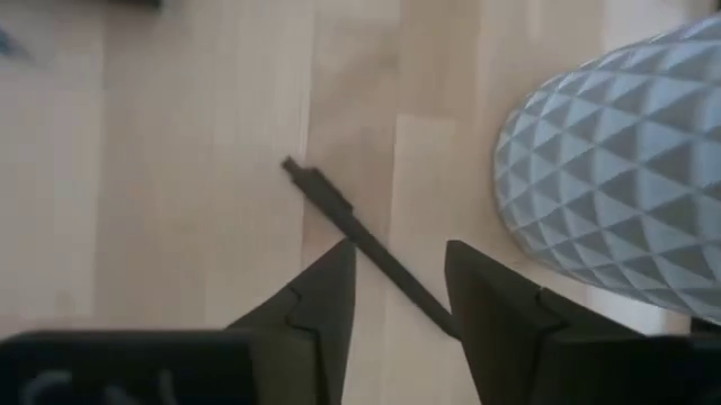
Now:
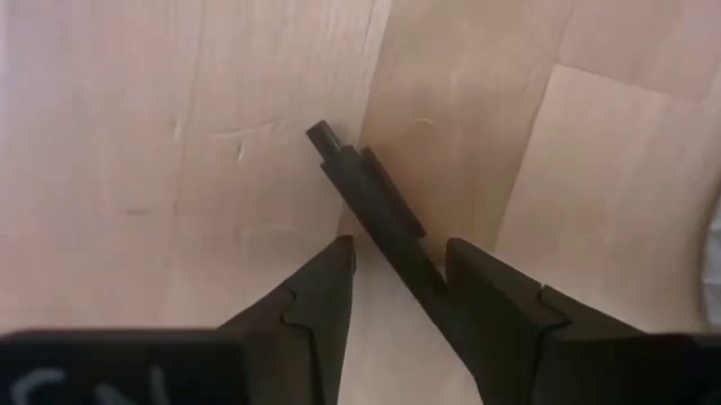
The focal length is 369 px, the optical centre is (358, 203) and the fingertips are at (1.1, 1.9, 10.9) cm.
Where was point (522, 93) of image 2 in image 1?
[383, 132]
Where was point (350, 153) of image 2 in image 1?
[307, 171]
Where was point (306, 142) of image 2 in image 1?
[281, 169]
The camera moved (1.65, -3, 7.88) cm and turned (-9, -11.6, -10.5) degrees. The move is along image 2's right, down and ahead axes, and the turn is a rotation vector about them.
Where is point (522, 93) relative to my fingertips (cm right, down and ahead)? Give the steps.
In image 1: (383, 132)
Lens distortion: small
Without the rotation = (383, 132) rotated by (9, 11.6, 10.5) degrees = (482, 79)
Parallax in x = 482 − 522 = -40 px
Pixels from centre = 482 − 358 = 124 px
Depth = (focal length × move right − pixels from centre × move ahead) / parallax = (369 × 1.65 − 124 × 7.88) / (-40) = (608.85 − 977.12) / (-40) = -368.27 / (-40) = 9.2 cm
Right of the camera = (x − centre x) × depth / focal length = (522 − 358) × 9.2 / 369 = 4.1 cm
Down from the camera = (y − centre y) × depth / focal length = (93 − 203) × 9.2 / 369 = -2.7 cm
From the fingertips = (right, down, depth) − fingertips = (4.1, -2.7, 9.2) − (1.1, 1.9, 10.9) = (3.0, -4.6, -1.7) cm
Between the fingers? no
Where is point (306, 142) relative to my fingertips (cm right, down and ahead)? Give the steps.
In image 1: (281, 169)
Lens distortion: small
Without the rotation = (281, 169) rotated by (9, 11.6, 10.5) degrees = (368, 104)
Parallax in x = 368 − 306 = 62 px
Pixels from centre = 368 − 358 = 10 px
Depth = (focal length × move right − pixels from centre × move ahead) / parallax = (369 × 1.65 − 10 × 7.88) / 62 = (608.85 − 78.8) / 62 = 530.05 / 62 = 8.5 cm
Right of the camera = (x − centre x) × depth / focal length = (306 − 358) × 8.5 / 369 = -1.2 cm
Down from the camera = (y − centre y) × depth / focal length = (142 − 203) × 8.5 / 369 = -1.4 cm
From the fingertips = (right, down, depth) − fingertips = (-1.2, -1.4, 8.5) − (1.1, 1.9, 10.9) = (-2.3, -3.3, -2.4) cm
Between the fingers? no
